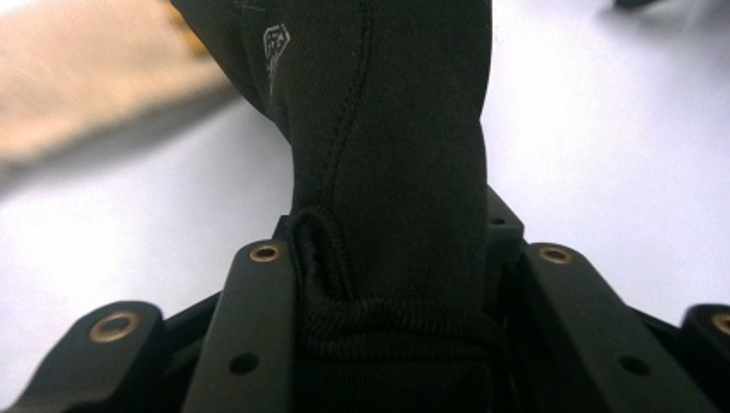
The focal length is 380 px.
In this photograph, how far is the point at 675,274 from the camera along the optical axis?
0.505 feet

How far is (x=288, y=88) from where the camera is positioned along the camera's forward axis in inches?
3.21

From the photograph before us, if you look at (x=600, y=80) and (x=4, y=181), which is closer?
(x=4, y=181)

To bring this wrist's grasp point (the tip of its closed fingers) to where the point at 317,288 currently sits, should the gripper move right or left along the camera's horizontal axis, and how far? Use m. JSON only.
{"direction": "left", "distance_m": 0.019}

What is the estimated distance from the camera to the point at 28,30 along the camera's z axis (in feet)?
0.487

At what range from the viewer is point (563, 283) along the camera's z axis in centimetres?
7.0

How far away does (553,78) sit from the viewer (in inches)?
7.27

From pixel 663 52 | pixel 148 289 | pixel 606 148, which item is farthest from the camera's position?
pixel 663 52

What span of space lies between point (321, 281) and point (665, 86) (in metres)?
0.210

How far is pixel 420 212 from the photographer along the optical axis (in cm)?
7.0

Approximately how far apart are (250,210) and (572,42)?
0.598 feet

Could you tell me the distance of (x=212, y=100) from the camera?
6.91 inches

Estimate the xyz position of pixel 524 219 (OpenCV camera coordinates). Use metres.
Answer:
(0.068, 0.005, 0.160)

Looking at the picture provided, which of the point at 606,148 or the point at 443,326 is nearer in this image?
the point at 443,326

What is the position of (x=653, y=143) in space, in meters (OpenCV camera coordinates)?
(0.136, -0.030, 0.175)

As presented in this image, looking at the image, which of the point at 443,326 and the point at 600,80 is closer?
the point at 443,326

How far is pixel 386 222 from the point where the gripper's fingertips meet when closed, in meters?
0.041

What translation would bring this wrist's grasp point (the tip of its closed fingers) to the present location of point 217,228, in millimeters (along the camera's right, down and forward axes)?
(-71, 7, 43)

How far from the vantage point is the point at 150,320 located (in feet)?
0.202

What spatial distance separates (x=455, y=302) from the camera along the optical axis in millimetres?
68

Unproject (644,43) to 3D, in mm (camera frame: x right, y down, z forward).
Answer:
(147, -86, 195)

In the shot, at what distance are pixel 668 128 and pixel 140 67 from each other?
243mm

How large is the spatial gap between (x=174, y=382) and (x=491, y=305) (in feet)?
0.212

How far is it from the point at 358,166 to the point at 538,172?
124 mm

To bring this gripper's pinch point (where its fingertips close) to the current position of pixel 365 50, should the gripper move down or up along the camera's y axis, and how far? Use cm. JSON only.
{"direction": "up", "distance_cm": 3.3}

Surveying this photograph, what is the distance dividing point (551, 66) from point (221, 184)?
17.0 centimetres

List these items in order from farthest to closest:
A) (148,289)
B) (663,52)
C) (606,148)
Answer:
(663,52)
(606,148)
(148,289)
